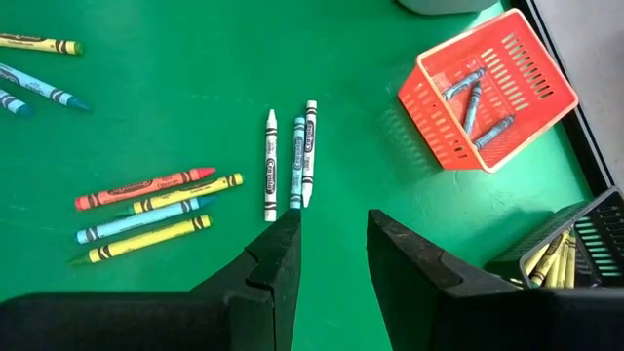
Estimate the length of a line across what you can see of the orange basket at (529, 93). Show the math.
Real span ≈ 15.1 cm
Edge pixels: (423, 135), (547, 53)
Span in pixels = √((547 − 423)² + (135 − 53)²) = 149 px
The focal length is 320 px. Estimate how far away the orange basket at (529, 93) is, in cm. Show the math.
Depth = focal length × real span ÷ span in pixels = 320 × 15.1 ÷ 149 = 32.4 cm
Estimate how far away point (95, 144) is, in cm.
22.4
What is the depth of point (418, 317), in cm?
6.9
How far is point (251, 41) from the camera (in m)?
0.280
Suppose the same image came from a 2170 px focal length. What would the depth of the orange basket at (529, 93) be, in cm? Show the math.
Depth = focal length × real span ÷ span in pixels = 2170 × 15.1 ÷ 149 = 219.9 cm
